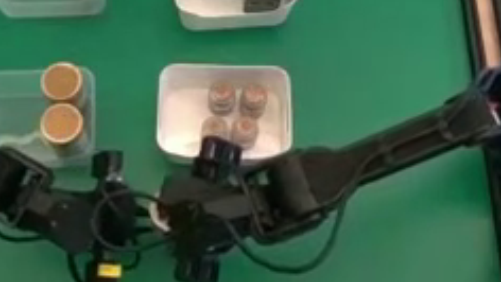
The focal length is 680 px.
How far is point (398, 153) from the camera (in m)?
0.669
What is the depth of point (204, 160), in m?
0.833
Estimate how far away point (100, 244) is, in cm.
89.6
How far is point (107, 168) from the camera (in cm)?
91.9
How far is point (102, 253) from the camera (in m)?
0.895
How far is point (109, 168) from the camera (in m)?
0.916
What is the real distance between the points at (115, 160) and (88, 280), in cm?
16.0
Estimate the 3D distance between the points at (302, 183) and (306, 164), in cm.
2.0
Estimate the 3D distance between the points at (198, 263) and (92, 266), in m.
0.171
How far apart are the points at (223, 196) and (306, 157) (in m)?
0.097
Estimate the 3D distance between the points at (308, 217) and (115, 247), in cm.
31.4
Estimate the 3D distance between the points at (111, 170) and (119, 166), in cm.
1.3
